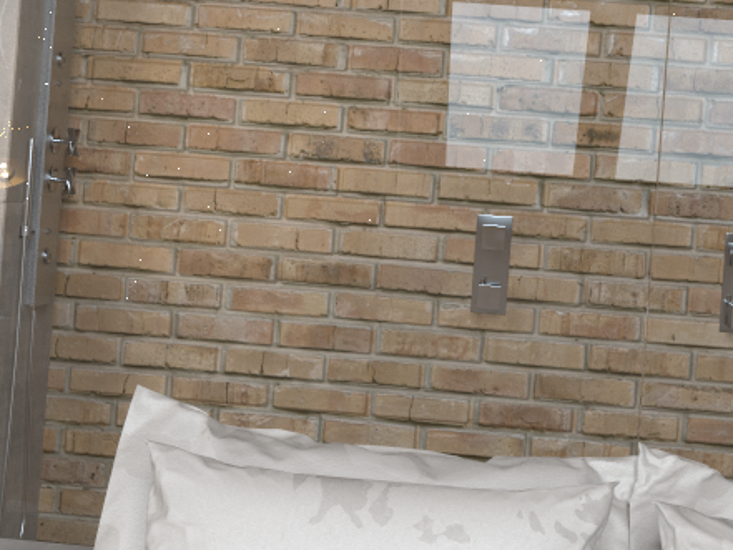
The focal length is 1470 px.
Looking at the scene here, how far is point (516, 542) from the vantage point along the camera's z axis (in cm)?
216

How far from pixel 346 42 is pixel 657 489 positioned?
97cm

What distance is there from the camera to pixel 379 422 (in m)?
2.71

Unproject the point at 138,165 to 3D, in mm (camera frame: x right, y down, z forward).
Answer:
(-420, -203, 2730)

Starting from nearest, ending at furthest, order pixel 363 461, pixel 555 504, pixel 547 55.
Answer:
1. pixel 555 504
2. pixel 363 461
3. pixel 547 55

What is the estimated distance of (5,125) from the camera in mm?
2750

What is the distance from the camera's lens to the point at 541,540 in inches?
85.1

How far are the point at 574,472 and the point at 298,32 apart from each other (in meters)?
0.94

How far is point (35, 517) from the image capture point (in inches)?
110

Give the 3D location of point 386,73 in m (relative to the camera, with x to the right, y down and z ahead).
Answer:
(0.04, -0.37, 2.68)

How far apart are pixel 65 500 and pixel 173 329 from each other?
38cm

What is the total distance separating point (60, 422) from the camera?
2.77 meters

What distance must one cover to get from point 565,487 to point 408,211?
0.66m

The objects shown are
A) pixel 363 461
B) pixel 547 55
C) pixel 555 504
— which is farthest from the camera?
pixel 547 55

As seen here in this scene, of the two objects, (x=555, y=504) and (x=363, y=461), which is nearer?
(x=555, y=504)

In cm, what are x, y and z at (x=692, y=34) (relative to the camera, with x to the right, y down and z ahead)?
(59, -43, 263)

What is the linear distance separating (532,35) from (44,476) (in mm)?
1213

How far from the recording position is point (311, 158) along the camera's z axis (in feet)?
8.86

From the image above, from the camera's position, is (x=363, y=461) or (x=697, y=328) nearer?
(x=363, y=461)

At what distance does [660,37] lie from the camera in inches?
104

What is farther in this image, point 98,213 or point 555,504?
point 98,213

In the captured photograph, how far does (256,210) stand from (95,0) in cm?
49

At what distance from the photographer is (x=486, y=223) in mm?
2675
